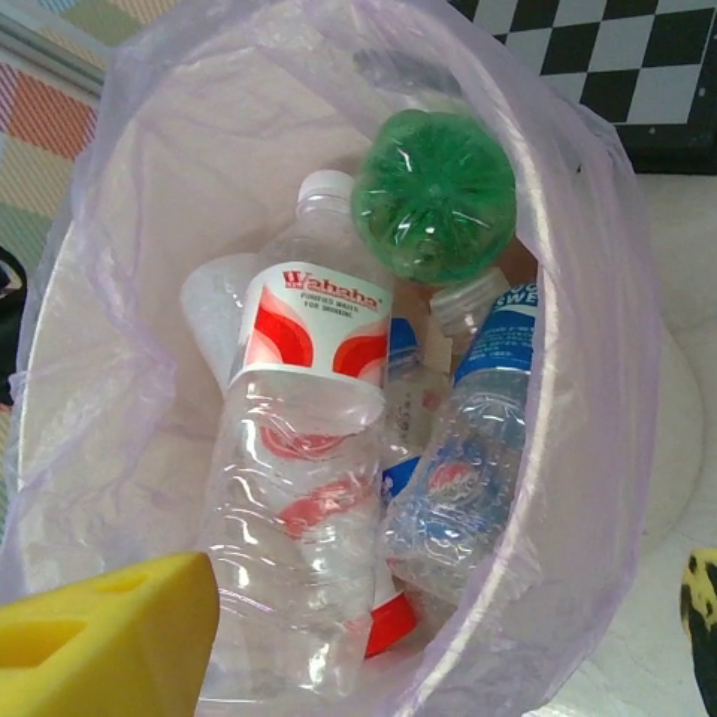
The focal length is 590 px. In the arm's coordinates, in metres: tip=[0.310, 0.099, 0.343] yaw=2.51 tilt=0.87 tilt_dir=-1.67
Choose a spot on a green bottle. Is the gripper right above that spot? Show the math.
Green bottle: pixel (433, 197)
Going straight down, the gripper lands at: (560, 559)
Error right in the picture ≈ -0.045 m
Error up in the picture ≈ 0.116 m
Picture right, in the arm's axes = (cos(yaw), sin(yaw)) = (cos(2.51), sin(2.51)) = (-0.807, 0.590)
Picture up, in the arm's axes = (-sin(yaw), cos(yaw)) = (-0.590, -0.807)
Move = error right · picture right + error up · picture up = -0.045 · (-0.807, 0.590) + 0.116 · (-0.590, -0.807) = (-0.032, -0.120) m
New position = tip + move = (0.310, 0.099) + (-0.032, -0.120) = (0.278, -0.021) m
Distance to move = √((-0.032)² + (-0.120)²) = 0.124 m
Lined up (within 0.02 m)? 0.124 ≥ 0.02, so no
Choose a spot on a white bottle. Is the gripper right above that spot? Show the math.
White bottle: pixel (320, 269)
Going straight down, the gripper lands at: (560, 559)
Error right in the picture ≈ -0.101 m
Error up in the picture ≈ 0.104 m
Picture right, in the arm's axes = (cos(yaw), sin(yaw)) = (cos(2.51), sin(2.51)) = (-0.807, 0.590)
Picture up, in the arm's axes = (-sin(yaw), cos(yaw)) = (-0.590, -0.807)
Move = error right · picture right + error up · picture up = -0.101 · (-0.807, 0.590) + 0.104 · (-0.590, -0.807) = (0.020, -0.144) m
New position = tip + move = (0.310, 0.099) + (0.020, -0.144) = (0.330, -0.045) m
Distance to move = √(0.020² + (-0.144)²) = 0.145 m
Lined up (within 0.02 m)? 0.145 ≥ 0.02, so no
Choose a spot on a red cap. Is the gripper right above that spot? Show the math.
Red cap: pixel (393, 619)
Going straight down, the gripper lands at: (560, 559)
Error right in the picture ≈ -0.119 m
Error up in the picture ≈ -0.036 m
Picture right, in the arm's axes = (cos(yaw), sin(yaw)) = (cos(2.51), sin(2.51)) = (-0.807, 0.590)
Picture up, in the arm's axes = (-sin(yaw), cos(yaw)) = (-0.590, -0.807)
Move = error right · picture right + error up · picture up = -0.119 · (-0.807, 0.590) + (-0.036) · (-0.590, -0.807) = (0.117, -0.041) m
New position = tip + move = (0.310, 0.099) + (0.117, -0.041) = (0.427, 0.058) m
Distance to move = √(0.117² + (-0.041)²) = 0.124 m
Lined up (within 0.02 m)? 0.124 ≥ 0.02, so no
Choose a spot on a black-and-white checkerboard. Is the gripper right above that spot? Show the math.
Black-and-white checkerboard: pixel (656, 66)
Going straight down, the gripper lands at: (560, 559)
Error right in the picture ≈ 0.005 m
Error up in the picture ≈ 0.305 m
Picture right, in the arm's axes = (cos(yaw), sin(yaw)) = (cos(2.51), sin(2.51)) = (-0.807, 0.590)
Picture up, in the arm's axes = (-sin(yaw), cos(yaw)) = (-0.590, -0.807)
Move = error right · picture right + error up · picture up = 0.005 · (-0.807, 0.590) + 0.305 · (-0.590, -0.807) = (-0.184, -0.243) m
New position = tip + move = (0.310, 0.099) + (-0.184, -0.243) = (0.126, -0.144) m
Distance to move = √((-0.184)² + (-0.243)²) = 0.305 m
Lined up (within 0.02 m)? 0.305 ≥ 0.02, so no
